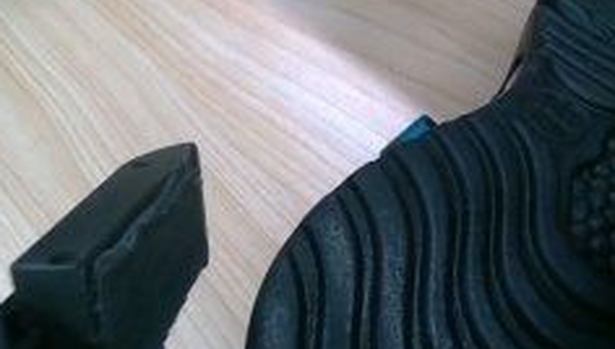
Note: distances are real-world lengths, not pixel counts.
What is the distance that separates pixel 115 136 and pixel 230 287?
7.1 cm

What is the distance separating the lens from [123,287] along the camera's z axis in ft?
0.231

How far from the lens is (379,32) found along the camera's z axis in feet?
0.703

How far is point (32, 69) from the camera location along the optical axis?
22.7cm

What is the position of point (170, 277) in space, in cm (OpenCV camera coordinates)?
(-1.9, 1.4, 8.4)

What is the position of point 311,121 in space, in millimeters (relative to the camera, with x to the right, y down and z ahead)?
(2, -19, 200)

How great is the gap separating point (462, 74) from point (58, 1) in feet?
0.552

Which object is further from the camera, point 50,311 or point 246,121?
point 246,121

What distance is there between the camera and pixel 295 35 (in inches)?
8.62

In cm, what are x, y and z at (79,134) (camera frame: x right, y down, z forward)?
(-7.9, -1.5, 21.0)

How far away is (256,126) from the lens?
0.202 metres

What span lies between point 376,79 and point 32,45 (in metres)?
0.136

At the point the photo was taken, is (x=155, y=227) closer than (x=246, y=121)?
Yes

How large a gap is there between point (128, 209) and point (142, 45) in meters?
0.165

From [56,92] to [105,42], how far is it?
0.027 metres

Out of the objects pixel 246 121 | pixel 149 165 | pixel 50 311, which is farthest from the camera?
pixel 246 121

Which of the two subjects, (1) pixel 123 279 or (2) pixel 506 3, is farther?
(2) pixel 506 3

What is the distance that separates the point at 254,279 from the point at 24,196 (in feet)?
0.278

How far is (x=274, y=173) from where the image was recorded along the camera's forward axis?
0.193 meters

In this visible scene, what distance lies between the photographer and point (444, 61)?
205 millimetres

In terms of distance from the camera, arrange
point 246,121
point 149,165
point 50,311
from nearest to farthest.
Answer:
point 50,311 < point 149,165 < point 246,121

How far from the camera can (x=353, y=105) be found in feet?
0.659

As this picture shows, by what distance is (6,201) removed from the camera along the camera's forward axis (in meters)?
0.201
